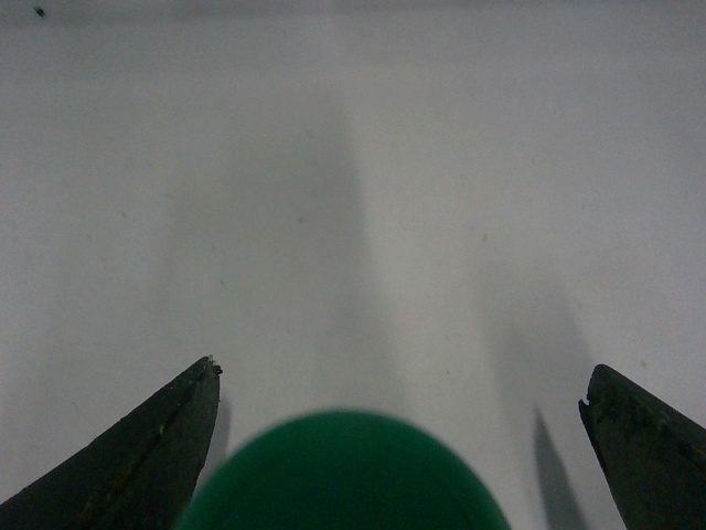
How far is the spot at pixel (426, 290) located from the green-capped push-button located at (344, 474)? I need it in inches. 3.1 inches.
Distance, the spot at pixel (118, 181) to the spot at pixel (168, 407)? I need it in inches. 4.5 inches.
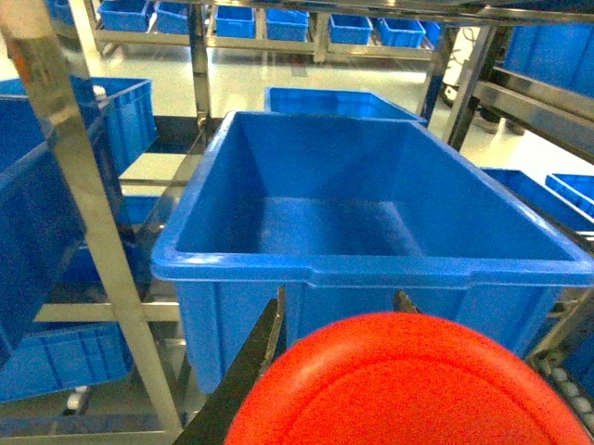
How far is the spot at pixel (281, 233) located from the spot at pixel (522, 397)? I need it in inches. 23.1 inches.
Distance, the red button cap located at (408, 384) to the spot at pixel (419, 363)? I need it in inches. 0.2 inches.
